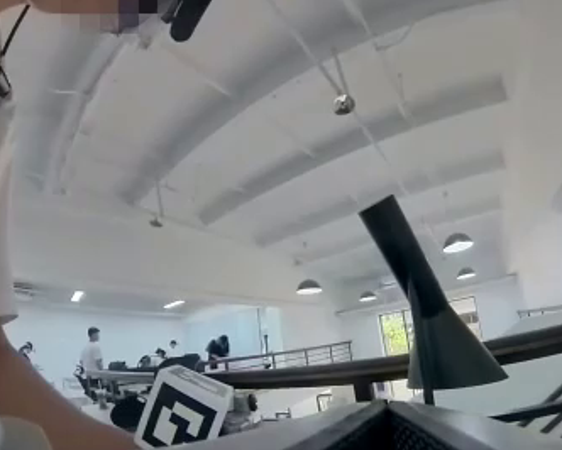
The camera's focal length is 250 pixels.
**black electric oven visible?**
no

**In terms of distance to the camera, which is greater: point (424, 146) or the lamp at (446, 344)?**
point (424, 146)

